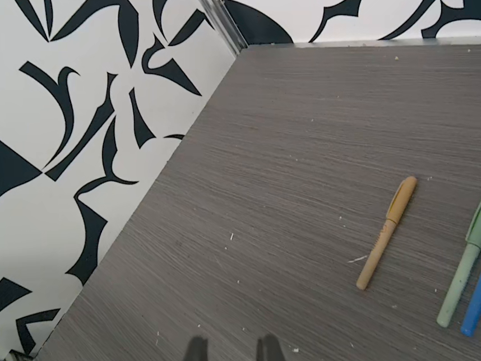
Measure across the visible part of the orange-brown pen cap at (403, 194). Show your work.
True span ≈ 5.7 cm
Edge pixels: (391, 220), (412, 176)
Span in pixels = sqrt((412 - 391)^2 + (220 - 176)^2) = 49 px
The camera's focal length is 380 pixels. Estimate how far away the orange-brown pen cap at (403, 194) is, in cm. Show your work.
Depth = focal length * true span / span in pixels = 380 * 5.7 / 49 = 44.2 cm
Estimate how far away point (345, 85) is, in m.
0.612
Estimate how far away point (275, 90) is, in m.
0.704
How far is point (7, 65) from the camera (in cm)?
60.2
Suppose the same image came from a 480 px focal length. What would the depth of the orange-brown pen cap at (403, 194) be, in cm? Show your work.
Depth = focal length * true span / span in pixels = 480 * 5.7 / 49 = 55.8 cm
